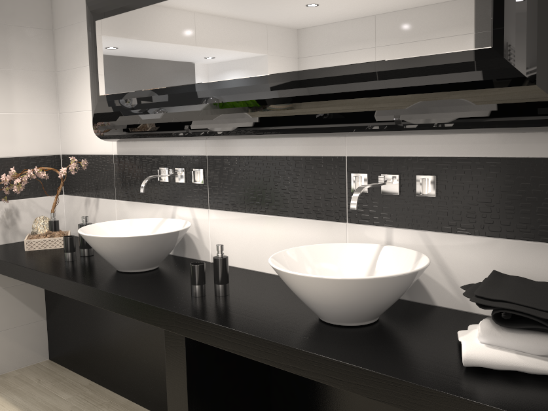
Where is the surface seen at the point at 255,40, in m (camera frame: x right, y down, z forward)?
(-0.08, -0.66, 2.30)

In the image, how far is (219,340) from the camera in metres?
2.04

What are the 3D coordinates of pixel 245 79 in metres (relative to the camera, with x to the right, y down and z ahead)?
(-0.12, -0.52, 2.37)

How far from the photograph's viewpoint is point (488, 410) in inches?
55.6

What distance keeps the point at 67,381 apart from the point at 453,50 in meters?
3.04

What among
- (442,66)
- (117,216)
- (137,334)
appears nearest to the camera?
(442,66)

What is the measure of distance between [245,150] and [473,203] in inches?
44.2

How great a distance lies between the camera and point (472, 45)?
1.74m

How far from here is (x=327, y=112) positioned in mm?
2167

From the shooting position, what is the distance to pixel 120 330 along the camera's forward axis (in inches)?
132

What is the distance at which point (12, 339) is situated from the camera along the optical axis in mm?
3778

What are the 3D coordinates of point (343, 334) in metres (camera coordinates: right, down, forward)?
(0.23, 0.42, 1.92)

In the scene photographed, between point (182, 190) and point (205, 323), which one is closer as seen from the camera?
point (205, 323)

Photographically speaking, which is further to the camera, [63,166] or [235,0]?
[63,166]

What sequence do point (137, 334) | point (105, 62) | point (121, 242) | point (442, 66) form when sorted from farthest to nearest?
point (137, 334) → point (105, 62) → point (121, 242) → point (442, 66)

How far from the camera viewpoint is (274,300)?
2322mm

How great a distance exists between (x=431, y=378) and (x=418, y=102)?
34.2 inches

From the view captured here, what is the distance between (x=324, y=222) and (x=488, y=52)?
104 cm

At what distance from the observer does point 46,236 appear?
3.52 meters

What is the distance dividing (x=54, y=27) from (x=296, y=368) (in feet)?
10.1

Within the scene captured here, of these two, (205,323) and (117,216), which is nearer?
(205,323)

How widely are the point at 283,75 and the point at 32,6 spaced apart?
7.67ft

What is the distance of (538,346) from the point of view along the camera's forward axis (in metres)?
1.57
